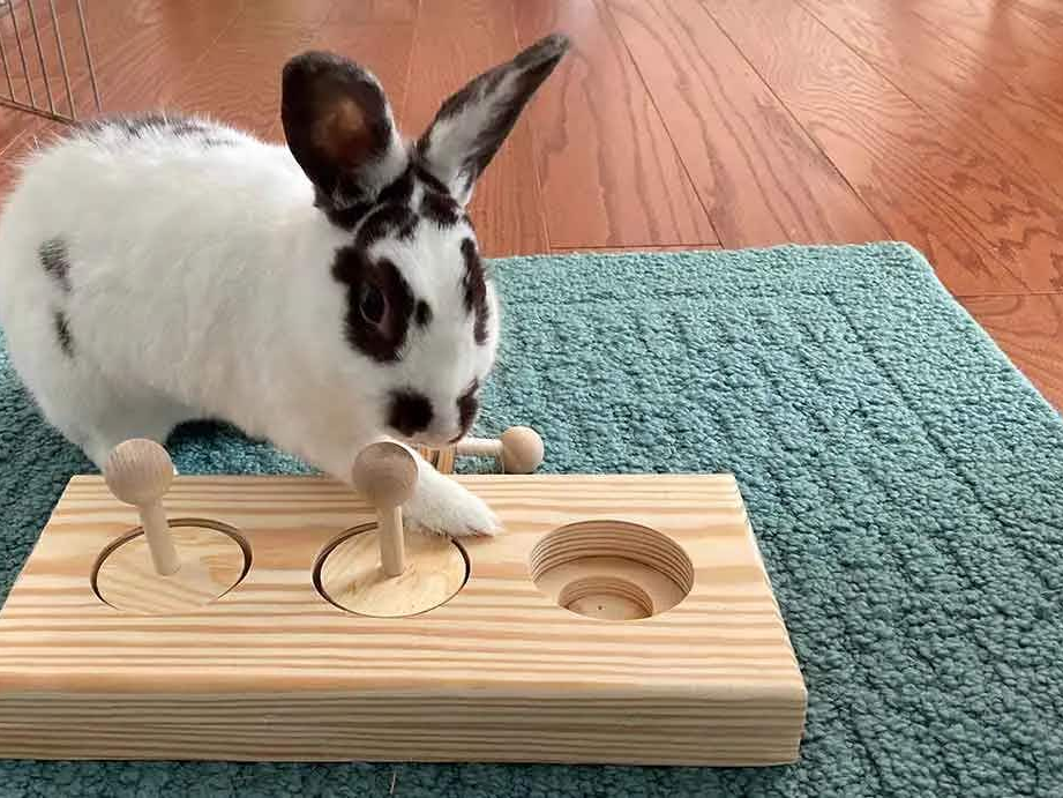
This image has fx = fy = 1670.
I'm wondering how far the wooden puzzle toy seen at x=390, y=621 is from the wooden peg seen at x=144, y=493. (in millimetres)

Roughly 103 millimetres.

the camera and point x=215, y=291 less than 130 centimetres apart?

Yep.

